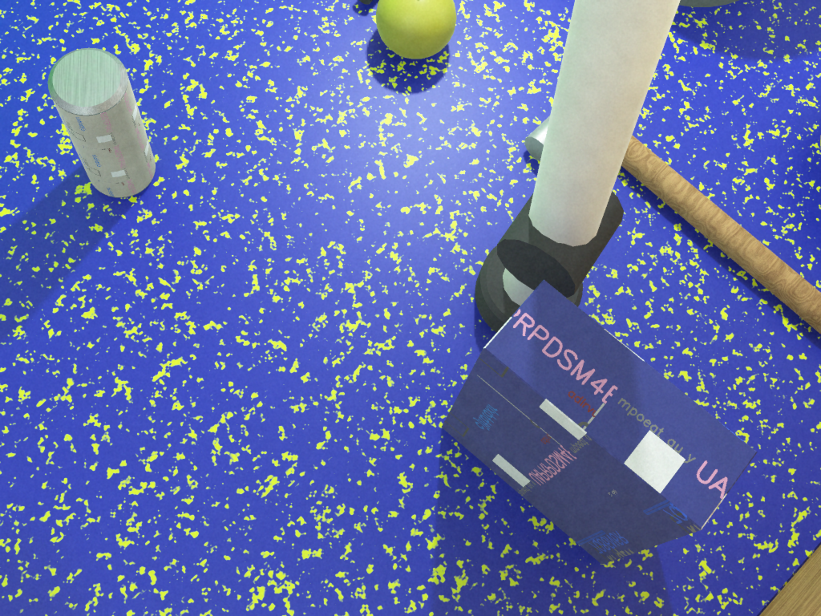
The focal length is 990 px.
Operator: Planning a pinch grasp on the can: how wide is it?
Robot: Approximately 5.2 cm
